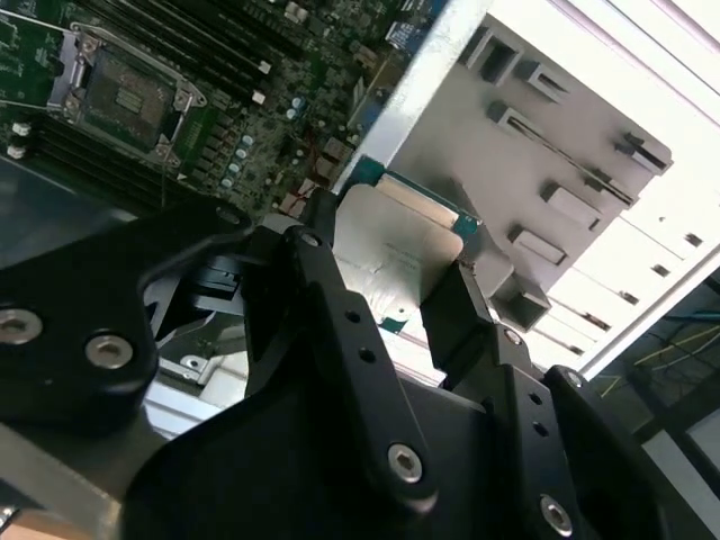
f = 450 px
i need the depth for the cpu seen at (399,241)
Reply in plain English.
Approximately 14.2 cm.
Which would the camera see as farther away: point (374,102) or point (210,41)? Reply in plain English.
Farther: point (210,41)
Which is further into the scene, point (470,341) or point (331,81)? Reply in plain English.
I think point (331,81).
